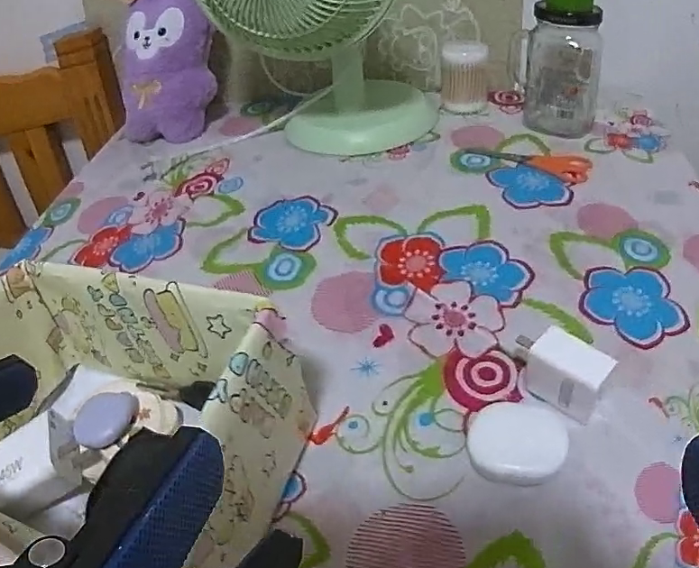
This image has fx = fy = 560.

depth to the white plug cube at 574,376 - 27.7 cm
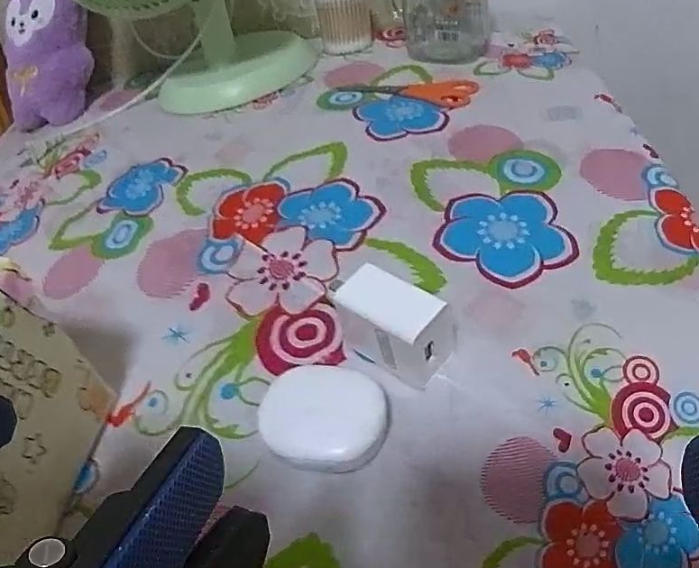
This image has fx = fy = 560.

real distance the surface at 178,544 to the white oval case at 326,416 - 13.1 cm
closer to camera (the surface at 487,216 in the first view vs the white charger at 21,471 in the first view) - the white charger at 21,471 in the first view
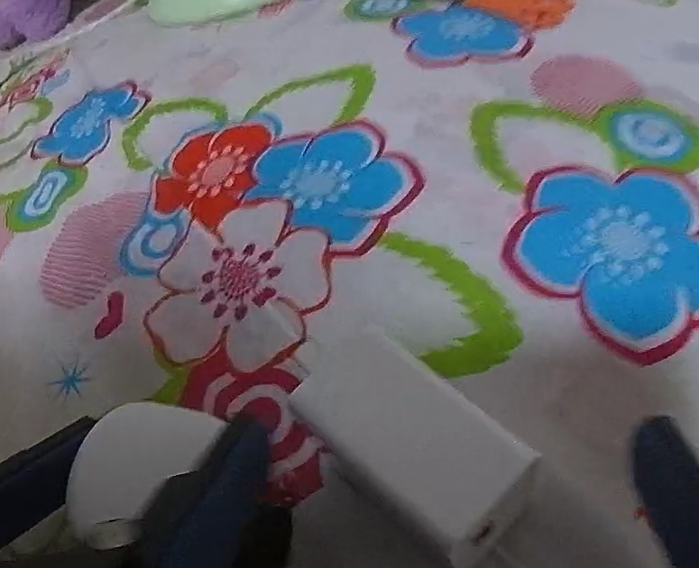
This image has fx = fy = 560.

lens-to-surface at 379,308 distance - 16.7 cm
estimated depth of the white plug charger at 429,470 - 9.6 cm
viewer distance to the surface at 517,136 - 20.7 cm
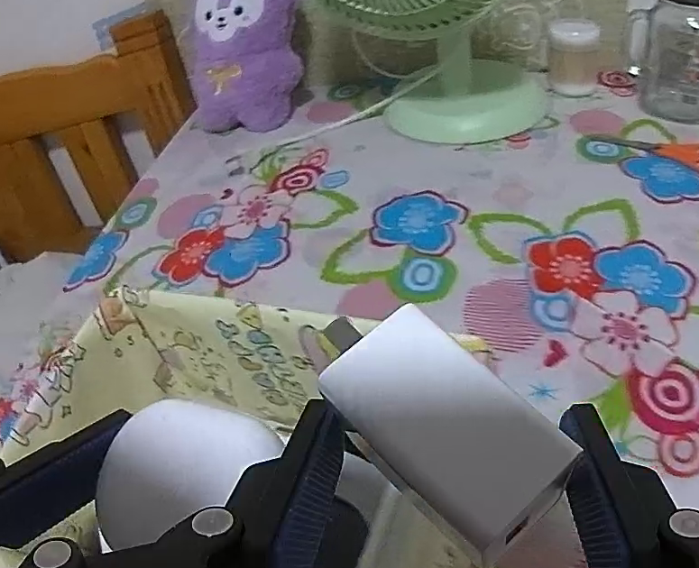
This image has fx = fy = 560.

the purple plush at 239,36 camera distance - 54.5 cm
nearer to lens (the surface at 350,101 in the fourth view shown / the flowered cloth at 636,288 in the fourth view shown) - the flowered cloth at 636,288 in the fourth view shown
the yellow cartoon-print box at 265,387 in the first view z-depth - 25.2 cm
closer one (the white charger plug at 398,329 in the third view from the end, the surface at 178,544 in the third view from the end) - the surface at 178,544 in the third view from the end
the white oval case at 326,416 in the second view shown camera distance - 22.1 cm
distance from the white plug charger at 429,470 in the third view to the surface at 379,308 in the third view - 7.6 cm
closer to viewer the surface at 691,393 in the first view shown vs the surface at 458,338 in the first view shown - the surface at 691,393 in the first view shown
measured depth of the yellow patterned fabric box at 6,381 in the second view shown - 19.4 cm
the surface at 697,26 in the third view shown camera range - 25.2 cm
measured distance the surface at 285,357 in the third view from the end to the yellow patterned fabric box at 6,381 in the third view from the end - 13.5 cm
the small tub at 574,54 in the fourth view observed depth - 51.3 cm
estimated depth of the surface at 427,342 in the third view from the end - 22.6 cm
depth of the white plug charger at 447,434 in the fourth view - 9.2 cm
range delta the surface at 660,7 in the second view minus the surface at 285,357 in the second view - 28.0 cm
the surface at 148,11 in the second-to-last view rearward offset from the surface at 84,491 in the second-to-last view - 27.2 cm
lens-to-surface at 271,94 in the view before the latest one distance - 26.2 cm
